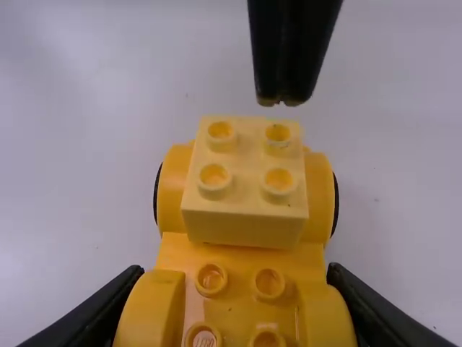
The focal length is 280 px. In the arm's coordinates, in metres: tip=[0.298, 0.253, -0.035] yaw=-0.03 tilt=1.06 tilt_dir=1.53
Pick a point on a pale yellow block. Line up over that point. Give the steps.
Pale yellow block: pixel (244, 224)
Where the gripper would land: (233, 280)
Gap right in the picture: about 0.003 m
Gap up in the picture: about 0.007 m
Picture right, in the arm's axes = (cos(yaw), sin(yaw)) = (cos(-0.03), sin(-0.03)) = (1.000, -0.030)
Picture up, in the arm's axes = (-sin(yaw), cos(yaw)) = (0.030, 1.000)
Move = gap right * picture right + gap up * picture up = 0.003 * (1.000, -0.030) + 0.007 * (0.030, 1.000) = (0.003, 0.007) m
New position = tip + move = (0.298, 0.253) + (0.003, 0.007) = (0.301, 0.260) m
Length of the move = sqrt(0.003^2 + 0.007^2) = 0.008 m
Already lined up (within 0.02 m)? 0.008 < 0.02, so yes
